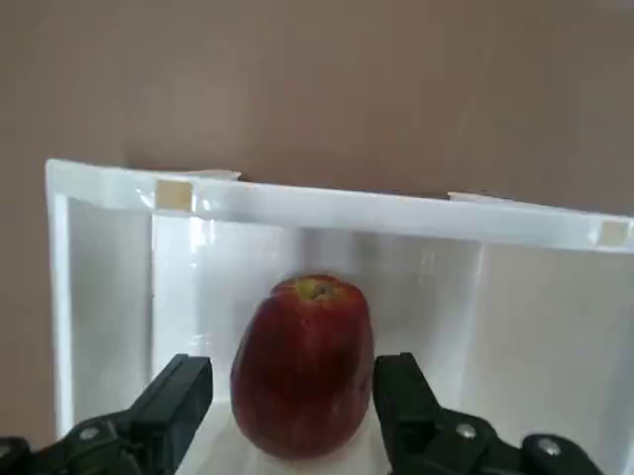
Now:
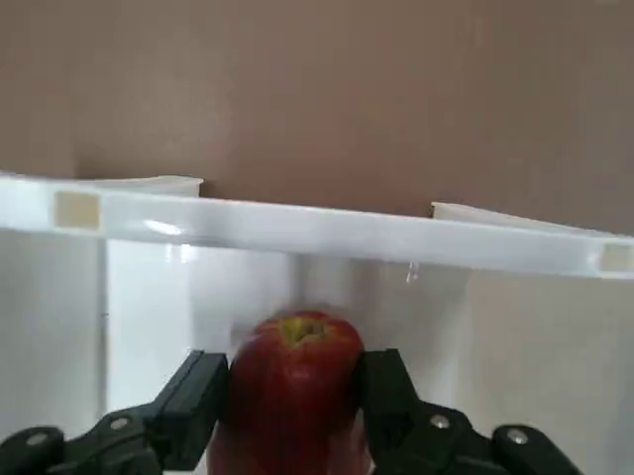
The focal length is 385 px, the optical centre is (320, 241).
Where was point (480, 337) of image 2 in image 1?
[490, 315]
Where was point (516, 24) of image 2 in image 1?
[523, 28]
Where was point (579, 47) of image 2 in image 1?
[580, 49]
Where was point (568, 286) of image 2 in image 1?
[570, 264]
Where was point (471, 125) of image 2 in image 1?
[481, 121]
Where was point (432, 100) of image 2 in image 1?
[446, 98]
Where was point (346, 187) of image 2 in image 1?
[368, 178]
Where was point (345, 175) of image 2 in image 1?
[367, 167]
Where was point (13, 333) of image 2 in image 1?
[82, 307]
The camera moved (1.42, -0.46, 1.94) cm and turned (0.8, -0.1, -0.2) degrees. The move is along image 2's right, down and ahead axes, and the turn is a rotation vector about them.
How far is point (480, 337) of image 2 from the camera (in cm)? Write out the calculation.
In image 1: (490, 315)
Lens distortion: small
Without the rotation = (490, 315) rotated by (-0.8, 0.1, 0.2) degrees = (491, 321)
Parallax in y = 321 − 337 = -16 px
Pixels from centre = 321 − 241 = 80 px
Depth = (focal length × move down − pixels from centre × move ahead) ÷ parallax = (385 × (-0.46) − 80 × 1.94) ÷ (-16) = (-177.1 − 155.2) ÷ (-16) = -332.3 ÷ (-16) = 20.8 cm
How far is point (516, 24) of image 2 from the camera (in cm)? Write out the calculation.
In image 1: (523, 28)
Lens distortion: small
Without the rotation = (523, 28) rotated by (-0.8, 0.1, 0.2) degrees = (523, 35)
Parallax in y = 35 − 24 = 11 px
Pixels from centre = 35 − 241 = -206 px
Depth = (focal length × move down − pixels from centre × move ahead) ÷ parallax = (385 × (-0.46) − (-206) × 1.94) ÷ 11 = (-177.1 − (-399.64)) ÷ 11 = 222.54 ÷ 11 = 20.2 cm
